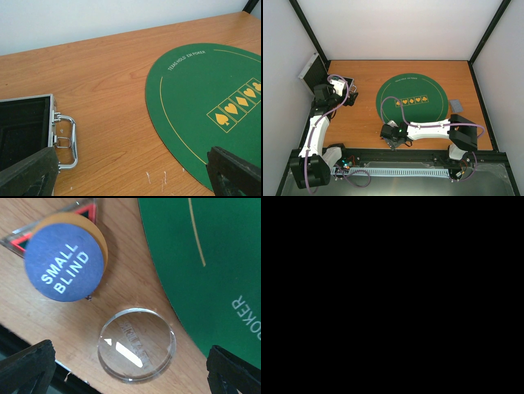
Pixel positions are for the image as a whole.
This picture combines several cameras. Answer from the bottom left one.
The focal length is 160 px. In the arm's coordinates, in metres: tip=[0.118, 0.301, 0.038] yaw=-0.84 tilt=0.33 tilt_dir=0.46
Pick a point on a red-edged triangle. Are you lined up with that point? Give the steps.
Red-edged triangle: at (86, 209)
Going straight down, the gripper lands at: (129, 330)
Offset right in the image ≈ -0.028 m
Offset up in the image ≈ 0.087 m
Image right, in the arm's axes = (cos(yaw), sin(yaw)) = (cos(-0.84), sin(-0.84)) = (0.667, -0.745)
Image up, in the arm's axes = (-sin(yaw), cos(yaw)) = (0.745, 0.667)
Move = offset right × image right + offset up × image up = -0.028 × (0.667, -0.745) + 0.087 × (0.745, 0.667) = (0.046, 0.079) m
New position = tip + move = (0.118, 0.301) + (0.046, 0.079) = (0.164, 0.380) m
Distance to move = √(0.046² + 0.079²) = 0.091 m
Lined up (within 0.02 m)? 0.091 ≥ 0.02, so no
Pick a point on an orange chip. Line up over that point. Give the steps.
Orange chip: at (100, 236)
Going straight down, the gripper lands at: (129, 330)
Offset right in the image ≈ -0.019 m
Offset up in the image ≈ 0.068 m
Image right, in the arm's axes = (cos(yaw), sin(yaw)) = (cos(-0.84), sin(-0.84)) = (0.667, -0.745)
Image up, in the arm's axes = (-sin(yaw), cos(yaw)) = (0.745, 0.667)
Move = offset right × image right + offset up × image up = -0.019 × (0.667, -0.745) + 0.068 × (0.745, 0.667) = (0.038, 0.060) m
New position = tip + move = (0.118, 0.301) + (0.038, 0.060) = (0.156, 0.361) m
Distance to move = √(0.038² + 0.060²) = 0.071 m
Lined up to begin with (within 0.02 m)? 0.071 ≥ 0.02, so no
